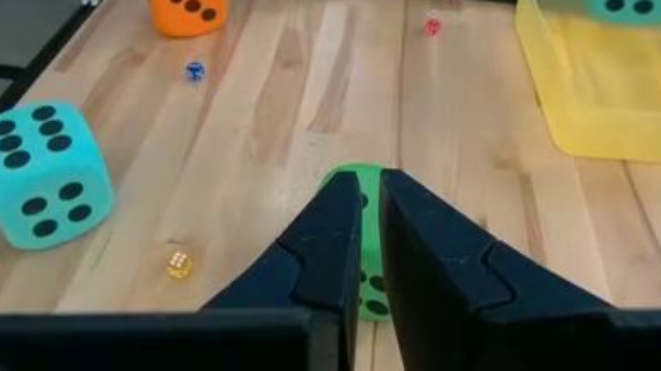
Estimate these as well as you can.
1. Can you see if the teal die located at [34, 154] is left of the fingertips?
Yes
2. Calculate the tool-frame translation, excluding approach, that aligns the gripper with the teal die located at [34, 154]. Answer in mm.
Left by 213 mm / down by 110 mm
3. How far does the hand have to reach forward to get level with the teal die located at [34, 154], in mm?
~252 mm
